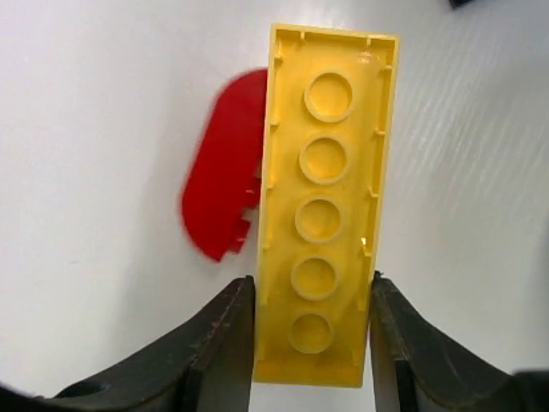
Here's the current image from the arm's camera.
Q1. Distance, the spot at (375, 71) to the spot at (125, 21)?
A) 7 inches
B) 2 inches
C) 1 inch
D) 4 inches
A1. D

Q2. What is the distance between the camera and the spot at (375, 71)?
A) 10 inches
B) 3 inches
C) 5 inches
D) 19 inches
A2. C

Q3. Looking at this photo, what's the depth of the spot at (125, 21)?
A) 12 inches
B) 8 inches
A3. B

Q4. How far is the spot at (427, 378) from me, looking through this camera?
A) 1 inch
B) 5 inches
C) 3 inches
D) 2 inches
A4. C

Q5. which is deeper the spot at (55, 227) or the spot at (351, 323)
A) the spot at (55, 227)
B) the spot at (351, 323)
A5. A

